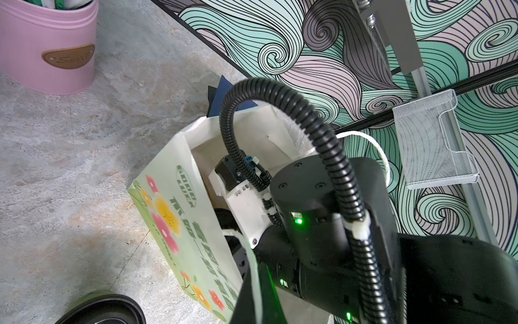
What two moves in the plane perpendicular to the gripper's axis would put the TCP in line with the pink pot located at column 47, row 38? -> 0.222 m left, 0.116 m up
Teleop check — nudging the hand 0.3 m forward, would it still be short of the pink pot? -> no
